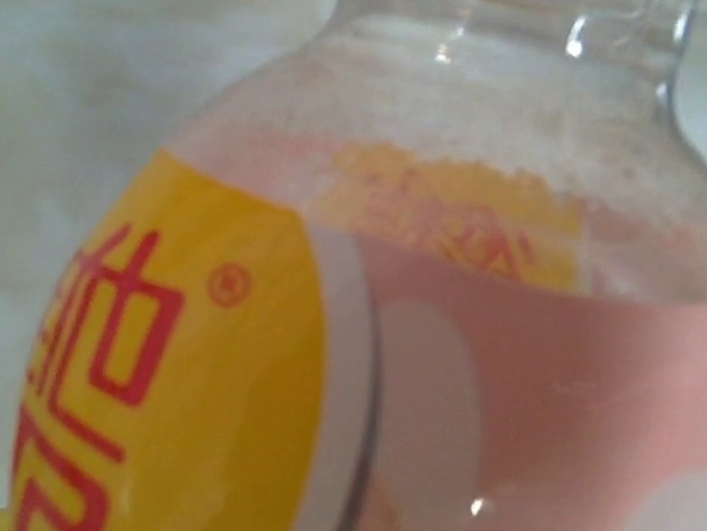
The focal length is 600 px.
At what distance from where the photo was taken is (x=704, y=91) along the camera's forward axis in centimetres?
14.5

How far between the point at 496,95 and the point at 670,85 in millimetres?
41

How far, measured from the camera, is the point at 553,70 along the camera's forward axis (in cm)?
15.5

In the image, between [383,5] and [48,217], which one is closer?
[383,5]

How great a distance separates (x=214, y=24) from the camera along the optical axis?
6.85 inches

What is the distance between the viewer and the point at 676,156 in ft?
0.490

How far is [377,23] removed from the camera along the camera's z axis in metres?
0.164

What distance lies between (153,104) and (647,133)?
140mm

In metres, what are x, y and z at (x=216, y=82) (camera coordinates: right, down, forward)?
(-0.041, -0.054, 0.176)

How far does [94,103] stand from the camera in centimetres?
18.8

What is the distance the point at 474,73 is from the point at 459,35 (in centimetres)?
1.1

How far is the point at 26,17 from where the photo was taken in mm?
190

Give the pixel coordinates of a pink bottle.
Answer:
(495, 421)

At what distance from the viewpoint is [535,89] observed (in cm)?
15.6

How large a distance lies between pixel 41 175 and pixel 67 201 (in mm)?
13

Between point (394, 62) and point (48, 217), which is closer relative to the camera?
point (394, 62)

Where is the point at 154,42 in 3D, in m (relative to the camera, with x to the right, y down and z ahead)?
(-0.060, -0.067, 0.180)
